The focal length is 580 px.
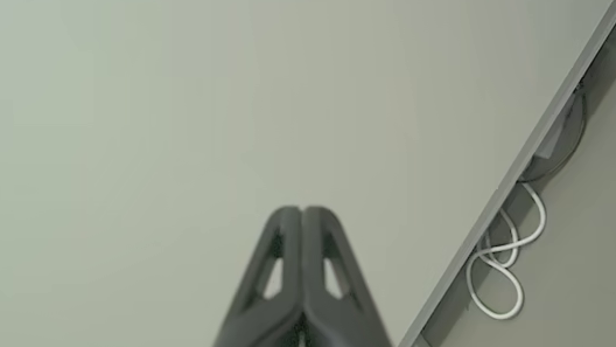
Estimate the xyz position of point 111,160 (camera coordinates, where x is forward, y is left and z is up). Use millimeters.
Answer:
(757, 262, 16)

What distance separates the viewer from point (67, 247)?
31.84 inches

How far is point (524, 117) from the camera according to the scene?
0.778 m

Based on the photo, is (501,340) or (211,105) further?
(501,340)

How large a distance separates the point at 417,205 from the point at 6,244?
1.932 feet

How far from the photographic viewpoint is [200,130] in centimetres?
74.7

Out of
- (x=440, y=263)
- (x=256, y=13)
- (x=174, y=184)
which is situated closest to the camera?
(x=256, y=13)

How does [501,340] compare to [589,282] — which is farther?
[501,340]

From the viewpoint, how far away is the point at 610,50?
2.644ft

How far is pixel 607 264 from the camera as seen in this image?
2.259 feet

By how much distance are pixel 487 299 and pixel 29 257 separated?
69.3cm

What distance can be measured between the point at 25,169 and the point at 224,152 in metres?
0.265

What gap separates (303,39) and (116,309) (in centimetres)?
49.8

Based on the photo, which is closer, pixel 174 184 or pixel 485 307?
pixel 174 184

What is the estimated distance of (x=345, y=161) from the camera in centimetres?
78.5

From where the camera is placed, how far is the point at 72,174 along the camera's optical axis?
760 mm

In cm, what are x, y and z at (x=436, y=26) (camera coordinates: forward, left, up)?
(71.4, -15.9, 18.2)

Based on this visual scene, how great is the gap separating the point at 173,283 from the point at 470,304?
1.564 ft

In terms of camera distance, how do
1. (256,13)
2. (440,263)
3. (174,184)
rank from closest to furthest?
(256,13)
(174,184)
(440,263)

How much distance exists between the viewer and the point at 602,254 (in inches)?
27.64

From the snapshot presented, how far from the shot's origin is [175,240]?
0.818 m

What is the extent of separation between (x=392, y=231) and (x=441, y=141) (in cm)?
15.4

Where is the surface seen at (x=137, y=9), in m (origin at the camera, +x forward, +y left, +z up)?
(0.675, 0.202, 0.192)
